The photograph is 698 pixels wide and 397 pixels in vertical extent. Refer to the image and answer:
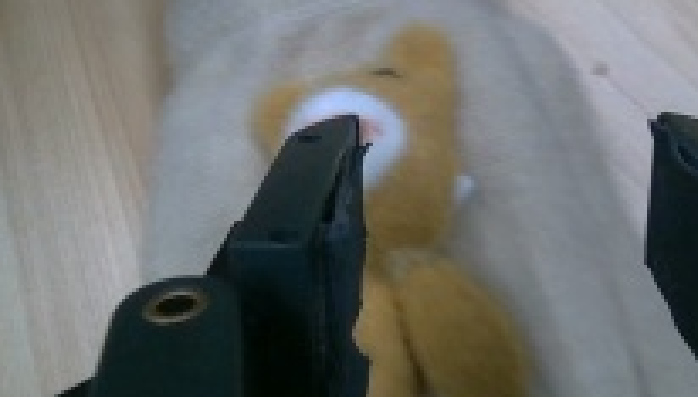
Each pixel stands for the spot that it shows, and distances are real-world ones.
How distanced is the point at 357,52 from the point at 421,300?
0.050m

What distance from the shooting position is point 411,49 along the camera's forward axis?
141 millimetres

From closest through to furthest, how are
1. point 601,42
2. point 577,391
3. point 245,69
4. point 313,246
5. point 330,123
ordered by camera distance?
point 313,246 < point 330,123 < point 577,391 < point 245,69 < point 601,42

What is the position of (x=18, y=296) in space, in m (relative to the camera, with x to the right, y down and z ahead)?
(-0.075, 0.022, 0.185)

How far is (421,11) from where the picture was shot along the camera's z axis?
0.148 meters

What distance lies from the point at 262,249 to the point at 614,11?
0.508ft

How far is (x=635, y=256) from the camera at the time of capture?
0.157m

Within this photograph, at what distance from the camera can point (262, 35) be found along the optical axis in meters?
0.156

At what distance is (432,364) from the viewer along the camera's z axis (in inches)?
5.04

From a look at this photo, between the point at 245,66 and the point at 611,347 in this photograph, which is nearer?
the point at 611,347

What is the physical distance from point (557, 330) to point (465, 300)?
0.018 meters

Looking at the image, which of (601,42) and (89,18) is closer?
(601,42)

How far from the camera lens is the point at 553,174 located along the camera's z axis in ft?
0.459

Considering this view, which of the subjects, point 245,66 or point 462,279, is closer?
point 462,279

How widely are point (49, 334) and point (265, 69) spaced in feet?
0.264

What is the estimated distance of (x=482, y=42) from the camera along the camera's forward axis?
0.145 m

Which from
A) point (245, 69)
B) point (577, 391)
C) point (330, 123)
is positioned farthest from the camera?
point (245, 69)

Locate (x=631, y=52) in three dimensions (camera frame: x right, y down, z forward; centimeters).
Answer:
(7.5, -3.9, 18.6)

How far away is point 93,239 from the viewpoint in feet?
0.616

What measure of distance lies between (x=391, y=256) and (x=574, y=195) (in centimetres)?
4.0

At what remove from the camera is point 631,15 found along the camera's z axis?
190 millimetres

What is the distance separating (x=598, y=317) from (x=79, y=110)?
5.60 inches

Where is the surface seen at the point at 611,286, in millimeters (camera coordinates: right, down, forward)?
(51, 17, 140)
